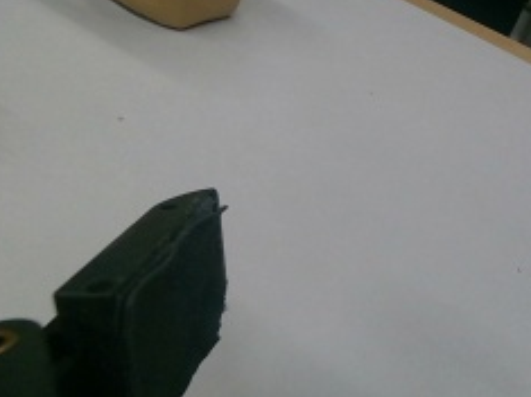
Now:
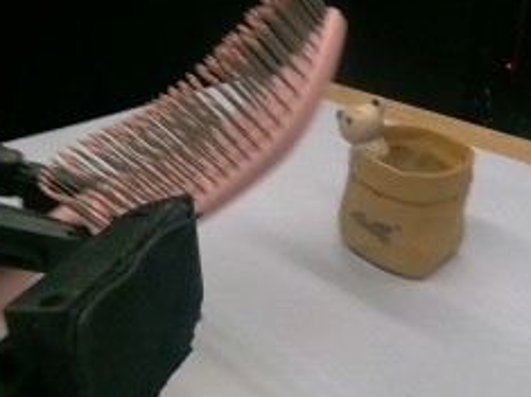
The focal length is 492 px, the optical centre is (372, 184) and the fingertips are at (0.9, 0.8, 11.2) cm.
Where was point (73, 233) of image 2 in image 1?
out of view
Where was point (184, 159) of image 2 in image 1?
out of view
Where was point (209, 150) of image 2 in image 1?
out of view
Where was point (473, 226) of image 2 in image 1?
[261, 2]
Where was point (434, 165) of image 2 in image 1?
out of view
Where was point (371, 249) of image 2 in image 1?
out of view
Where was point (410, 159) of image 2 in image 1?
out of view
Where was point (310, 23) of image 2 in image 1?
out of view
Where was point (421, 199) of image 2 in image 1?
out of view
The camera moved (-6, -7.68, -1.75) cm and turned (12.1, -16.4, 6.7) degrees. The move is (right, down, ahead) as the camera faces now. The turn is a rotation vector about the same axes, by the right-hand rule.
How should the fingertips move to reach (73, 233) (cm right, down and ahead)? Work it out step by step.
Same point in image 1: out of view, so can't triangulate
Depth: about 18.1 cm
Right of the camera = (x - centre x) * depth / focal length = (73 - 372) * 18.1 / 492 = -11.0 cm
Down from the camera = (y - centre y) * depth / focal length = (233 - 184) * 18.1 / 492 = 1.8 cm
Offset = (right, down, depth) - fingertips = (-11.0, 1.8, 18.1) - (0.9, 0.8, 11.2) = (-11.9, 1.0, 6.9) cm
Would closing now pinch that exact spot? no
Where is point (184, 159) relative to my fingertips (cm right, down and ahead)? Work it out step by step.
Same point in image 1: out of view, so can't triangulate
Depth: about 18.3 cm
Right of the camera = (x - centre x) * depth / focal length = (184 - 372) * 18.3 / 492 = -7.0 cm
Down from the camera = (y - centre y) * depth / focal length = (159 - 184) * 18.3 / 492 = -0.9 cm
Offset = (right, down, depth) - fingertips = (-7.0, -0.9, 18.3) - (0.9, 0.8, 11.2) = (-7.9, -1.7, 7.1) cm
Would closing now pinch that exact spot? no
